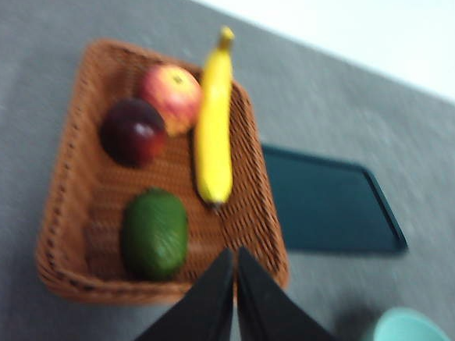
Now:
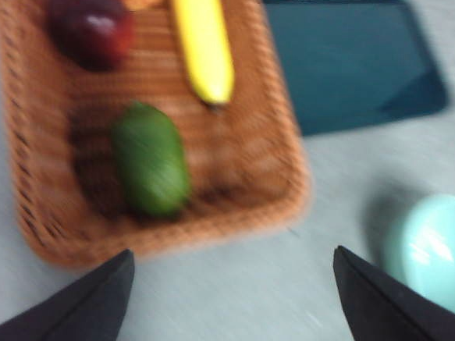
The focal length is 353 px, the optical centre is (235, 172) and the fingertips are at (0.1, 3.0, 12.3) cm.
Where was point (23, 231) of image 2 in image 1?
[41, 260]
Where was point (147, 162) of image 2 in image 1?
[159, 227]
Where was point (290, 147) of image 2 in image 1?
[273, 239]
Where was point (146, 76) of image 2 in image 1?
[163, 178]
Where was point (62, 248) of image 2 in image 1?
[68, 278]
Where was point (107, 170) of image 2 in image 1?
[111, 240]
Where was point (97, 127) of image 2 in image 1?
[114, 207]
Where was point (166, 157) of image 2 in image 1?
[175, 227]
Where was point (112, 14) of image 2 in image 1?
[155, 126]
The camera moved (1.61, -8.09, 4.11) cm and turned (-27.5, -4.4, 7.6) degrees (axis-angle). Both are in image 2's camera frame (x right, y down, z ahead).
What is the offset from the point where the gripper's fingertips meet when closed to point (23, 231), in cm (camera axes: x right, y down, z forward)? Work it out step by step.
In image 1: (41, 260)
Lens distortion: small
With the camera's turn undone = (41, 260) rotated by (27.5, 4.4, -7.6) degrees = (80, 110)
Parallax in y = 110 − 231 = -121 px
Pixels from centre = 110 − 172 = -62 px
Depth = (focal length × move down − pixels from centre × move ahead) / parallax = (353 × (-8.09) − (-62) × 4.11) / (-121) = (-2855.77 − (-254.82)) / (-121) = -2600.95 / (-121) = 21.5 cm
Right of the camera = (x − centre x) × depth / focal length = (23 − 235) × 21.5 / 353 = -12.9 cm
Down from the camera = (y − centre y) × depth / focal length = (231 − 172) × 21.5 / 353 = 3.6 cm
Offset = (right, down, depth) − fingertips = (-12.9, 3.6, 21.5) − (0.1, 3.0, 12.3) = (-13.0, 0.6, 9.2) cm
Between the fingers? no
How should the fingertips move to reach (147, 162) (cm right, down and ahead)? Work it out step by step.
In image 1: (159, 227)
Lens distortion: small
With the camera's turn undone = (159, 227) rotated by (27.5, 4.4, -7.6) degrees = (182, 62)
Parallax in y = 62 − 162 = -100 px
Pixels from centre = 62 − 172 = -110 px
Depth = (focal length × move down − pixels from centre × move ahead) / parallax = (353 × (-8.09) − (-110) × 4.11) / (-100) = (-2855.77 − (-452.1)) / (-100) = -2403.67 / (-100) = 24.0 cm
Right of the camera = (x − centre x) × depth / focal length = (147 − 235) × 24.0 / 353 = -6.0 cm
Down from the camera = (y − centre y) × depth / focal length = (162 − 172) × 24.0 / 353 = -0.7 cm
Offset = (right, down, depth) − fingertips = (-6.0, -0.7, 24.0) − (0.1, 3.0, 12.3) = (-6.1, -3.7, 11.7) cm
Between the fingers? no
